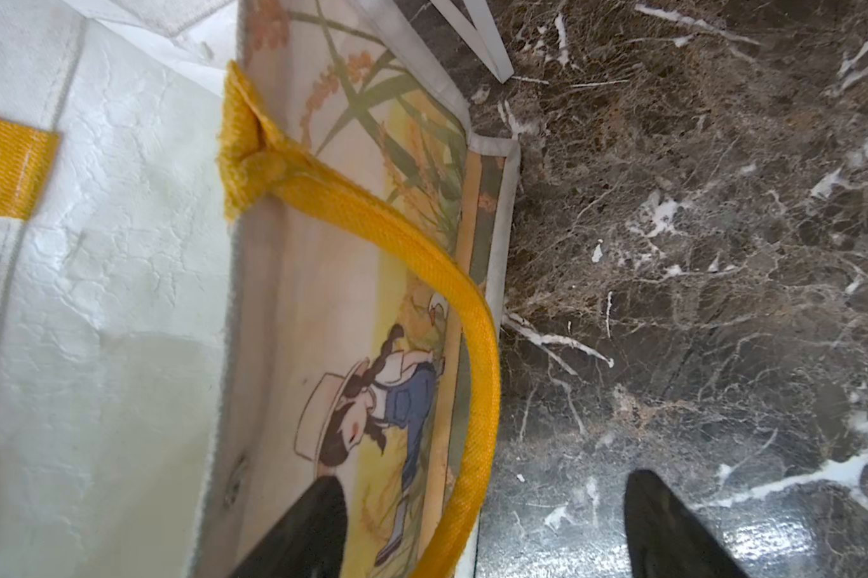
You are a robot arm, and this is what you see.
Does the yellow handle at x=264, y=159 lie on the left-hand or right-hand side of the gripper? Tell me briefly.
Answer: My answer: left.
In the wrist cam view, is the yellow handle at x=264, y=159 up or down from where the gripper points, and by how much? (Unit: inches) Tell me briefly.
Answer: Should be 2 inches up.
